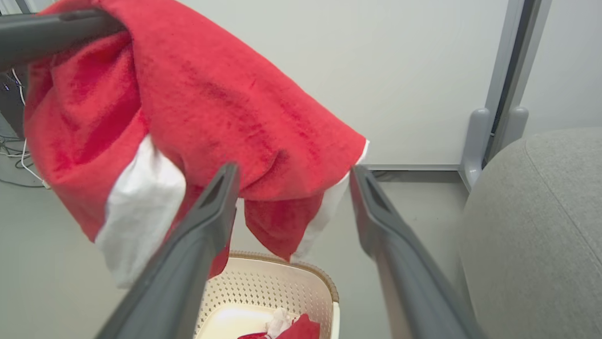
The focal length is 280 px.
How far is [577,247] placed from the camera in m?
0.243

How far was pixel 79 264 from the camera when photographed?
2.369 feet

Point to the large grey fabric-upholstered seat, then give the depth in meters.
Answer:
(562, 228), 0.264 meters

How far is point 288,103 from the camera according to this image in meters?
0.131

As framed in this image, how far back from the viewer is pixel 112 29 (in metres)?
0.125

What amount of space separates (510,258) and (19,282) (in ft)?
3.516

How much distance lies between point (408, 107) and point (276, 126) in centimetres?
61.2

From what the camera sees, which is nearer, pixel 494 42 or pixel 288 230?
pixel 288 230

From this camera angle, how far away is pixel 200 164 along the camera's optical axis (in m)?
0.130

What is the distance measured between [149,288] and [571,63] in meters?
0.798

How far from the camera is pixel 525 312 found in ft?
0.903

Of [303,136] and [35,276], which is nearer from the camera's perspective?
[303,136]

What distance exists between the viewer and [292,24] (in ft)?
1.944

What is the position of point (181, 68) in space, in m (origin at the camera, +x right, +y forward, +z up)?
(-0.054, 0.122, 0.045)

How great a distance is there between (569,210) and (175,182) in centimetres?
35.5

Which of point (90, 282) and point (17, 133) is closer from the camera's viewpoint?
point (90, 282)

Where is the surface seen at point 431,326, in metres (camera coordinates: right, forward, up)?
(0.025, 0.054, -0.030)

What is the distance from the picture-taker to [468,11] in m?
0.523
